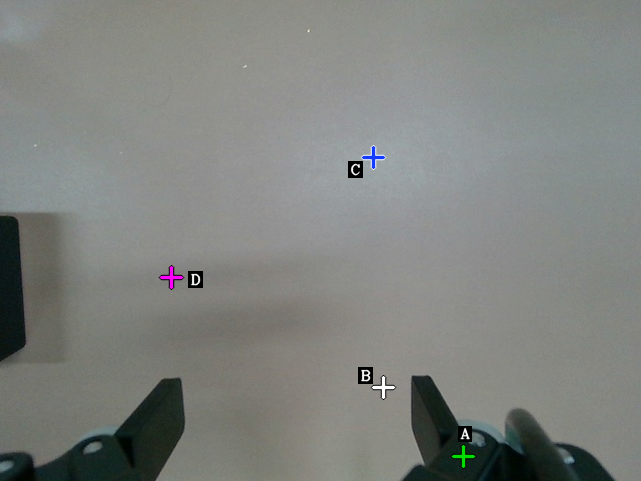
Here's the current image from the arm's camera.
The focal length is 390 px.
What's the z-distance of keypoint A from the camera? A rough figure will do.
It's 4 inches away.
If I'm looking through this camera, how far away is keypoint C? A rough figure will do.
The depth is 24 inches.
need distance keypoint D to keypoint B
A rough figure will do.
Looks like 16 inches.
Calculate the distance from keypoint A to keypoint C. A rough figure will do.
Around 22 inches.
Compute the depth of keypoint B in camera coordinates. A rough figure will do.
26 inches, roughly.
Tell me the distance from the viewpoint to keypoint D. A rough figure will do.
Estimated at 25 inches.
